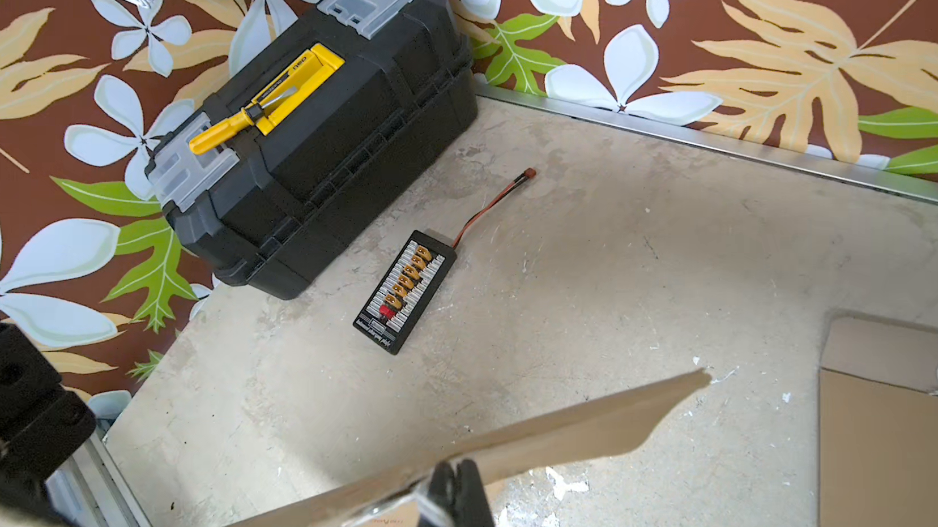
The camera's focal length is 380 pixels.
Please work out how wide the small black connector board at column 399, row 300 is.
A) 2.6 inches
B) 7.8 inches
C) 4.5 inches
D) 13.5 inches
A)
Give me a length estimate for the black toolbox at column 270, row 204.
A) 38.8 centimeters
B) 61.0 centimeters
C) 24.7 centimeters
A)
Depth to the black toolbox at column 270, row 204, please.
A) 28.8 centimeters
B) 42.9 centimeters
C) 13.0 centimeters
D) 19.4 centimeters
B)
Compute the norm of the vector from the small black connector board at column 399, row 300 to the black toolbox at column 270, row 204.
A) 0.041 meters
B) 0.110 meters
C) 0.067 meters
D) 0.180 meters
D)
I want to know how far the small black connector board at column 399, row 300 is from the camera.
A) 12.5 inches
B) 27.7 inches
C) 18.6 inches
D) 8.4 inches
C)
